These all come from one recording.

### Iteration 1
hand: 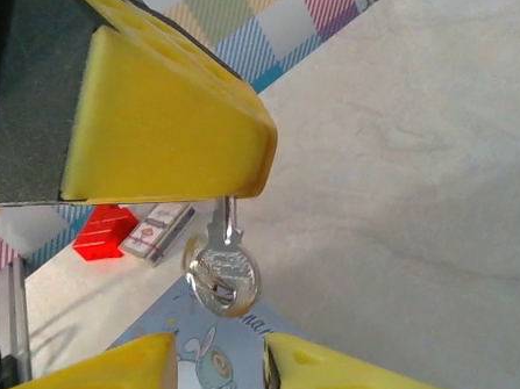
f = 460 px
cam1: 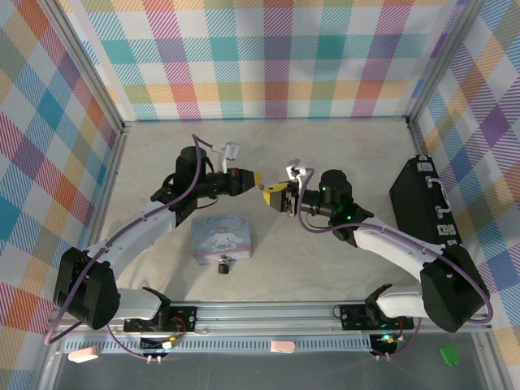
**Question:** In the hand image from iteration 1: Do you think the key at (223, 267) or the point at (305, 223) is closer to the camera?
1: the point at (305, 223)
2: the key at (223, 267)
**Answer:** 2

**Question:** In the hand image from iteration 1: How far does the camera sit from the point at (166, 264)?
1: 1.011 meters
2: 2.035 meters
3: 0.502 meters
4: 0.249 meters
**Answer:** 3


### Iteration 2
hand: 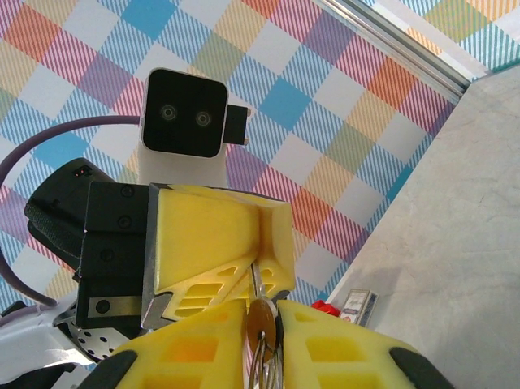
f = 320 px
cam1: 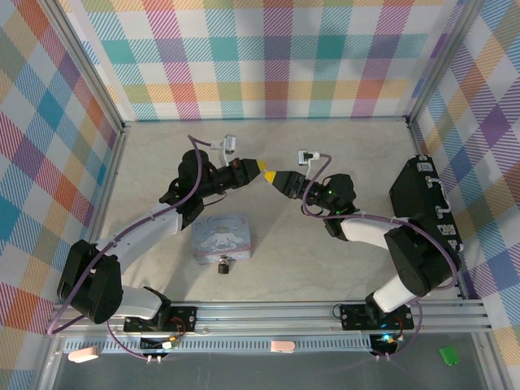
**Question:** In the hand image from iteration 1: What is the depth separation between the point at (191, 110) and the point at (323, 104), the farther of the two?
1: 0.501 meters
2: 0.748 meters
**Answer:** 1

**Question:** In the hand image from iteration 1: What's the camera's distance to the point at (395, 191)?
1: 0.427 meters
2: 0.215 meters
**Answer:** 1

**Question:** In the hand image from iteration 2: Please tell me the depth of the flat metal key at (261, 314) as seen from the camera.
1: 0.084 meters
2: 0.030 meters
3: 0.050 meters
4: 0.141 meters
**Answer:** 1

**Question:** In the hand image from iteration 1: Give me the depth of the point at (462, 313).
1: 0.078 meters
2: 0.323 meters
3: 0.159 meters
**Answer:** 2

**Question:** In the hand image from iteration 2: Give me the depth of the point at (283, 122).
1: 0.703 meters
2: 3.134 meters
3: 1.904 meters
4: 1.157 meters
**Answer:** 1

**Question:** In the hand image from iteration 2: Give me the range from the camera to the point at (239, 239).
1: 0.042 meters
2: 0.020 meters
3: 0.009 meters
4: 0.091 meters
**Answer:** 4

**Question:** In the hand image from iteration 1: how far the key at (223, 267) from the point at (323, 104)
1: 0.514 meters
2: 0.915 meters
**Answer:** 1

